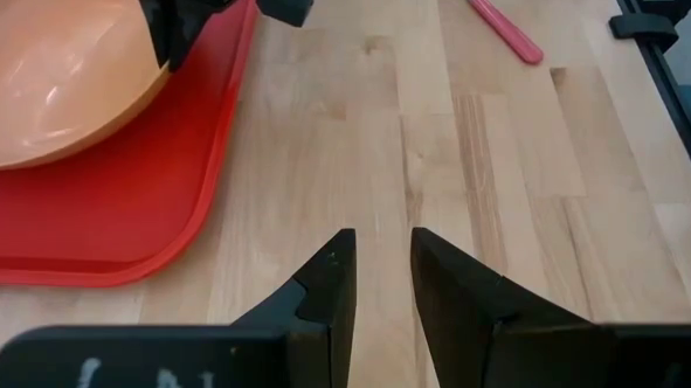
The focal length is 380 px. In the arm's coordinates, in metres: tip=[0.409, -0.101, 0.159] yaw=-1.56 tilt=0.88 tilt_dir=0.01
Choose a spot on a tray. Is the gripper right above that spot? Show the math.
Tray: pixel (87, 220)
Spot straight below the gripper: (365, 336)
Offset right in the image ≈ -0.213 m
Offset up in the image ≈ 0.083 m
Image right, in the arm's axes = (cos(yaw), sin(yaw)) = (cos(-1.56), sin(-1.56)) = (0.011, -1.000)
Image up, in the arm's axes = (-sin(yaw), cos(yaw)) = (1.000, 0.011)
Move = offset right × image right + offset up × image up = -0.213 × (0.011, -1.000) + 0.083 × (1.000, 0.011) = (0.081, 0.214) m
Goal = tip + move = (0.409, -0.101) + (0.081, 0.214) = (0.490, 0.113) m
Length of the move = √(0.081² + 0.214²) = 0.229 m
Lined up (within 0.02 m)? 0.229 ≥ 0.02, so no
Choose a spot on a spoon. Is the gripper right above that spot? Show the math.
Spoon: pixel (516, 39)
Spot straight below the gripper: (365, 336)
Offset right in the image ≈ 0.149 m
Offset up in the image ≈ 0.261 m
Image right, in the arm's axes = (cos(yaw), sin(yaw)) = (cos(-1.56), sin(-1.56)) = (0.011, -1.000)
Image up, in the arm's axes = (-sin(yaw), cos(yaw)) = (1.000, 0.011)
Move = offset right × image right + offset up × image up = 0.149 × (0.011, -1.000) + 0.261 × (1.000, 0.011) = (0.263, -0.146) m
Goal = tip + move = (0.409, -0.101) + (0.263, -0.146) = (0.672, -0.247) m
Length of the move = √(0.263² + (-0.146)²) = 0.301 m
Lined up (within 0.02 m)? 0.301 ≥ 0.02, so no
